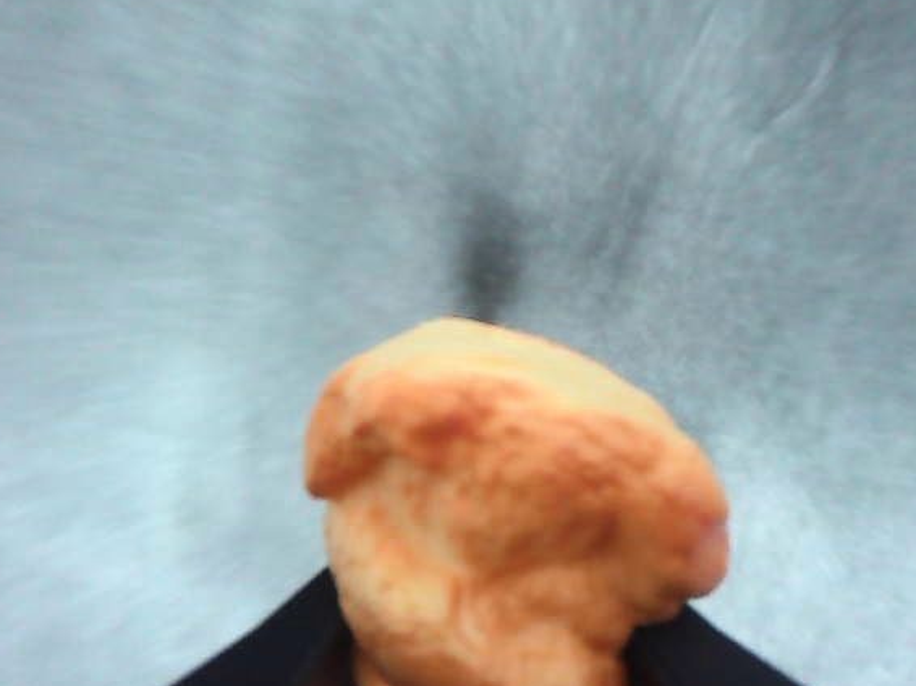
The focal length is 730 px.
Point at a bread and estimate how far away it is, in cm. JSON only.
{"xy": [505, 525], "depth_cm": 7.7}
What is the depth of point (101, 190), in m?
0.159
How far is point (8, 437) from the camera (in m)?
0.175
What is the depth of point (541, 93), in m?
0.146
